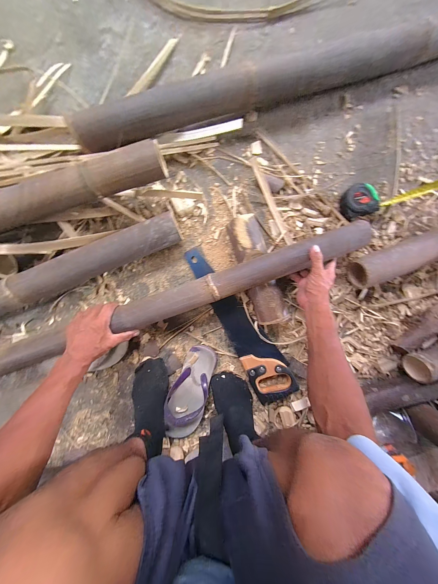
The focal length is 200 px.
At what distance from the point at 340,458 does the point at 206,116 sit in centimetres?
64.1

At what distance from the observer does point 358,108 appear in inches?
20.38

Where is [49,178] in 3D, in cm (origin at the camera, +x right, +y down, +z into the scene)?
(-34.6, -23.2, 40.5)

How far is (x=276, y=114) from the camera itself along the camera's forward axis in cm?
52.9

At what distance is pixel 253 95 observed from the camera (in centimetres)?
45.6

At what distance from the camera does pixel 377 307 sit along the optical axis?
54.0cm

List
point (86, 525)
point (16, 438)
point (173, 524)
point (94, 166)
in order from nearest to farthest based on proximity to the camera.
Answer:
point (86, 525), point (173, 524), point (16, 438), point (94, 166)

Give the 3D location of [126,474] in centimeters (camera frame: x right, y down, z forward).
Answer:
(-11.4, 22.5, 24.5)

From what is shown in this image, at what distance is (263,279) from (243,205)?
0.719ft

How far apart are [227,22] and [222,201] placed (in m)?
0.462

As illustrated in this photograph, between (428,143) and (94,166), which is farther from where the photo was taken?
(428,143)

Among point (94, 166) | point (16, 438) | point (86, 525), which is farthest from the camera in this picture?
point (94, 166)

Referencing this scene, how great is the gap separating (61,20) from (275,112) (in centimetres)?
61.0

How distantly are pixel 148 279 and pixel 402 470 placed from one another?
57.2cm

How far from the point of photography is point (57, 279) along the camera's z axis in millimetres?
465

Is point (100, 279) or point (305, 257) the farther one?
point (100, 279)

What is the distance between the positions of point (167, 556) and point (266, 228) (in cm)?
58.8

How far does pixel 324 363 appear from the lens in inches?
15.08

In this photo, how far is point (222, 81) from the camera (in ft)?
1.391

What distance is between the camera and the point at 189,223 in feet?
1.762

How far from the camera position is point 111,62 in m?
0.524

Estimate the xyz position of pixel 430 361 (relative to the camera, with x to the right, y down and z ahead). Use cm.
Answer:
(50.1, 16.6, 47.0)

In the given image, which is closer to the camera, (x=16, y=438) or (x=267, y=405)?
(x=16, y=438)
